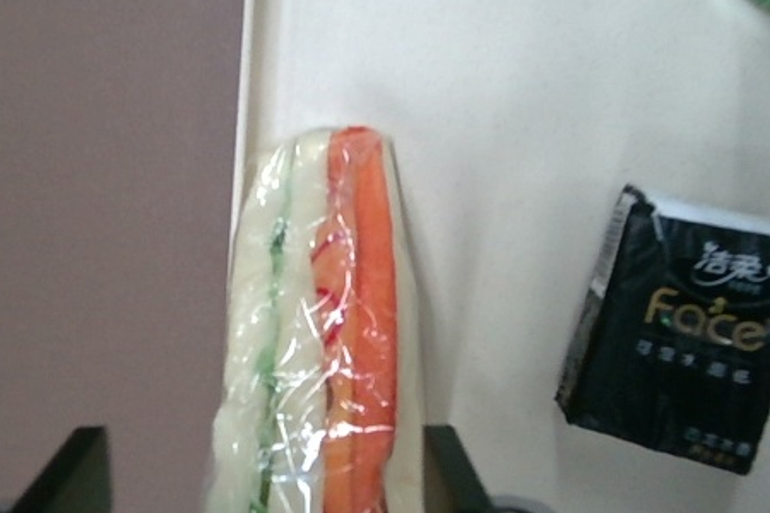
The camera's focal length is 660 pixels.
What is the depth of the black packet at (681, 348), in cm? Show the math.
Actual span ≈ 7.1 cm
Opposite edges: (650, 446), (725, 210)
Span in pixels = √((725 - 650)² + (446 - 210)²) = 248 px
Depth = focal length · actual span / span in pixels = 660 · 7.1 / 248 = 18.9 cm
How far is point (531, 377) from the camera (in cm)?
22.2
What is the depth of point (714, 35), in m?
0.202
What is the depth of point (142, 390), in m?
0.250
